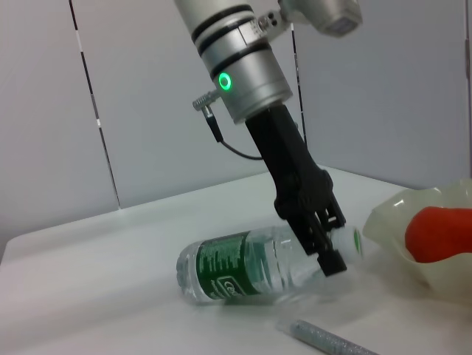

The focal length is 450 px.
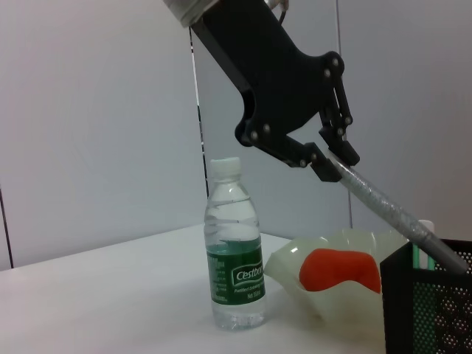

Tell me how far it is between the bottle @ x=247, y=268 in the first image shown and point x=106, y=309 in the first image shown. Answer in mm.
174
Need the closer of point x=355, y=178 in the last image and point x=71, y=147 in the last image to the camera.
point x=355, y=178 in the last image
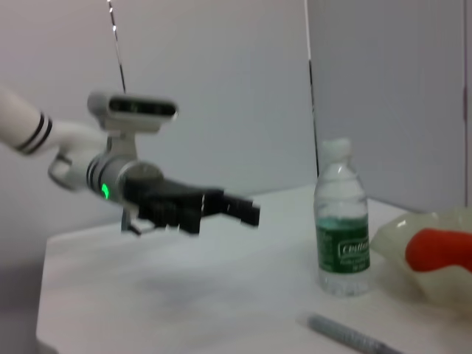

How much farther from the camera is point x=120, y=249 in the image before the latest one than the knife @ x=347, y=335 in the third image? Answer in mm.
434
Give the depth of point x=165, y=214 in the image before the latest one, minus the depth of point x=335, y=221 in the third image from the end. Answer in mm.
584
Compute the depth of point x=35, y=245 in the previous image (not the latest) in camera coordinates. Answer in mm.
832
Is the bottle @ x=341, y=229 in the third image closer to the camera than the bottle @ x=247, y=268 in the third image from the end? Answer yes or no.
No.
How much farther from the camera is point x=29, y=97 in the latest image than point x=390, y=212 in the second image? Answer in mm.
520
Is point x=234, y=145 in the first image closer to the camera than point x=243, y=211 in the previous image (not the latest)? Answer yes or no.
No.
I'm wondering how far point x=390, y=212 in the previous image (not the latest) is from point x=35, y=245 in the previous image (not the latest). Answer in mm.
717
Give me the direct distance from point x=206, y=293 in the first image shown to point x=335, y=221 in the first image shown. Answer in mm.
141
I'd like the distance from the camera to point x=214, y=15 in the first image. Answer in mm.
349
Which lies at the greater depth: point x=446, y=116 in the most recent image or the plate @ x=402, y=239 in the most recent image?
point x=446, y=116 in the most recent image
